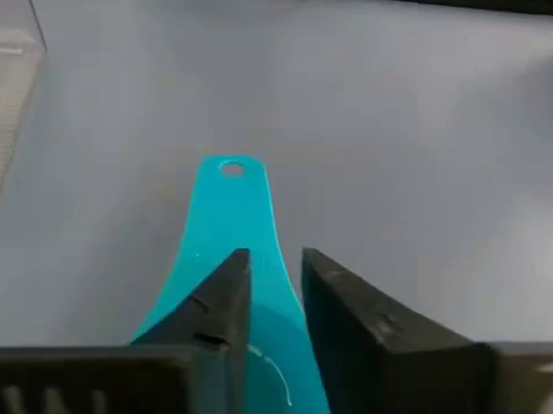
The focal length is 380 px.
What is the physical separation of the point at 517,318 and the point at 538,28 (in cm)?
18.7

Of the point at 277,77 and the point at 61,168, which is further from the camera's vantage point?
the point at 277,77

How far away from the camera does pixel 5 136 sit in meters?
0.161

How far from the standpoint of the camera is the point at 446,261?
0.165 meters

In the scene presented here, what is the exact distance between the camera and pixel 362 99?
0.654ft

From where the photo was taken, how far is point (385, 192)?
0.176 meters

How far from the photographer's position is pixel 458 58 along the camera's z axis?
0.223 m

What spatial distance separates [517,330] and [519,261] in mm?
31

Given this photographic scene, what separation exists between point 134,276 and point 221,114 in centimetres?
8.7

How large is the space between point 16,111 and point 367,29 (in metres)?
0.192

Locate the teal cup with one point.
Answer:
(232,219)

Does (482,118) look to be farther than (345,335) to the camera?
Yes

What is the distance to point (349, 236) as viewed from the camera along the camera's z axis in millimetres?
164

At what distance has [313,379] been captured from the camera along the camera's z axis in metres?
0.096

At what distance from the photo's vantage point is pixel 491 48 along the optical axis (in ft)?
0.757

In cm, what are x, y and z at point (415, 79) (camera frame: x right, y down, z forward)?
(7.4, -6.9, 21.1)

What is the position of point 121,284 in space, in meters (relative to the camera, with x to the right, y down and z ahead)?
(-0.059, 0.030, 0.141)

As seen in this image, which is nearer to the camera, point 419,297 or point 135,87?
point 419,297
